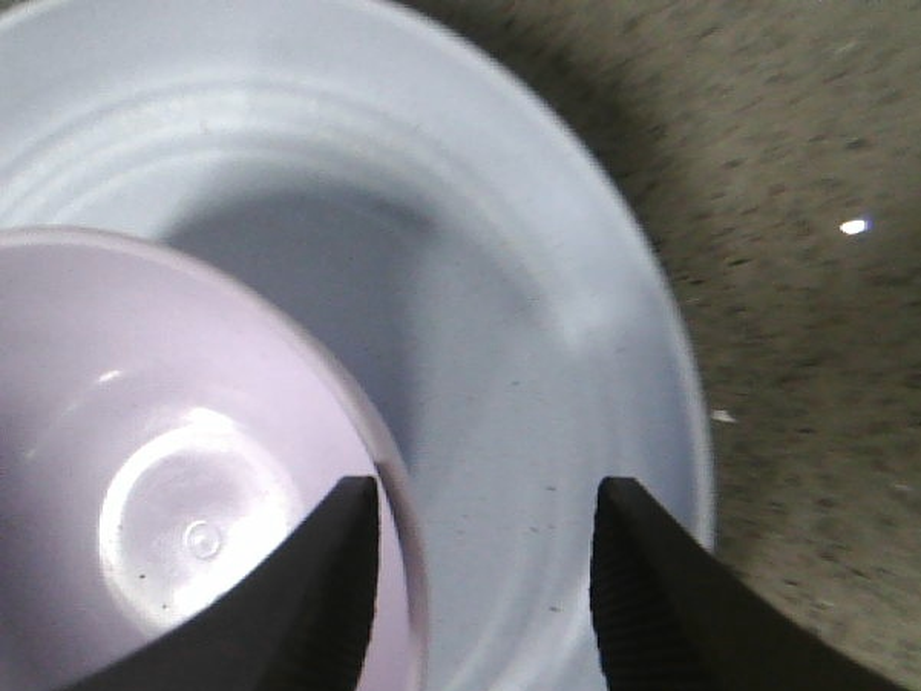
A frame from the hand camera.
Tell me if the plate at pixel (334, 152) is further right than the fingers. True or false?
=> false
Along the gripper's axis, how far is the plate at pixel (334, 152) ahead of the jaws? In mm, please. Just the number.
=> 77
